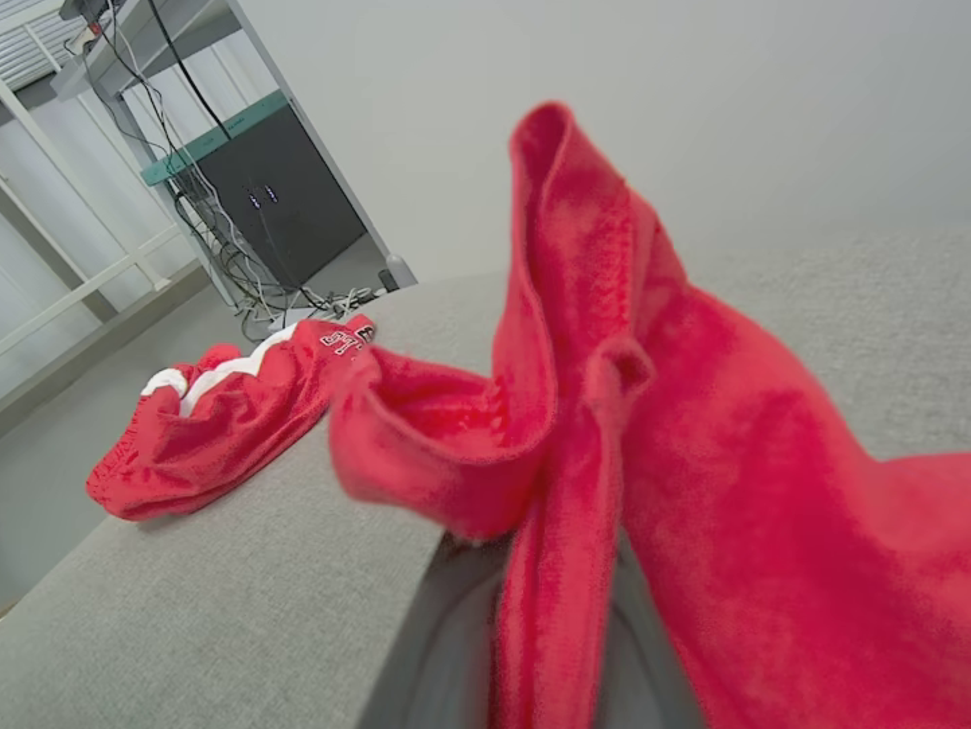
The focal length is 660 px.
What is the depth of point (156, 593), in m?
0.323
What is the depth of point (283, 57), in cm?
90.2
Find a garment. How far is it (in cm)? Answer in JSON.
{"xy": [230, 406], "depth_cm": 37.3}
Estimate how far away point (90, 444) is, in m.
2.064
